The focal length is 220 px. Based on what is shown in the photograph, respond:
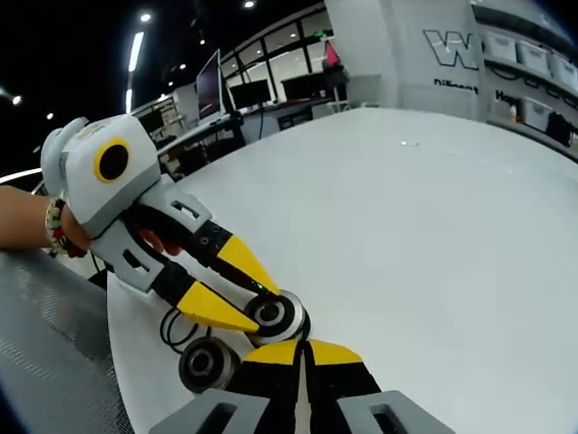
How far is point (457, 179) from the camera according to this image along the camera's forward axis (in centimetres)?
23.5

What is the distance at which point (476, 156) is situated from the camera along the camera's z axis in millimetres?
290

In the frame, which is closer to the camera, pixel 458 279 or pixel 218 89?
pixel 458 279

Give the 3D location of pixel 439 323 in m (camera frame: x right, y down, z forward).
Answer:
(0.097, 0.068, 0.102)

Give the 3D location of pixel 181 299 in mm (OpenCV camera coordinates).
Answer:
(-62, 46, 107)

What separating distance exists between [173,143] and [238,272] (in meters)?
0.581

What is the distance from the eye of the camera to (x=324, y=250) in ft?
0.618

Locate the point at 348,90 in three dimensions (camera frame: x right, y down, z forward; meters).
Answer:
(0.600, -1.369, 1.959)

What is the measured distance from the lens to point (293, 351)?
3.31 inches

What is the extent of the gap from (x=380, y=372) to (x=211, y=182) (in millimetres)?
423

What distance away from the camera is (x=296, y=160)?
0.404 meters

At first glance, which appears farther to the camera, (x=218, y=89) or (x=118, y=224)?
(x=218, y=89)

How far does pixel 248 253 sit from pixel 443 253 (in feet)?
0.519

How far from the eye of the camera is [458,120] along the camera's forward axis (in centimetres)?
55.6

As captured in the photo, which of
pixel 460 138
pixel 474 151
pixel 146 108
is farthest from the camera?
pixel 146 108

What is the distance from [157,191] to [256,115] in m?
1.926

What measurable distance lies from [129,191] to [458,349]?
233mm

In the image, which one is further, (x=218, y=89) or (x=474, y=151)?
(x=218, y=89)

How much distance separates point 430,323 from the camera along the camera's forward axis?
105mm

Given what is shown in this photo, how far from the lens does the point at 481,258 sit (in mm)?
128

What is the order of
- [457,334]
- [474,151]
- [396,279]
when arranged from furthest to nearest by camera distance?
[474,151], [396,279], [457,334]

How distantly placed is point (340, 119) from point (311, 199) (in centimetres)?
56.1

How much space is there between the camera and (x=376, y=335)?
0.112m
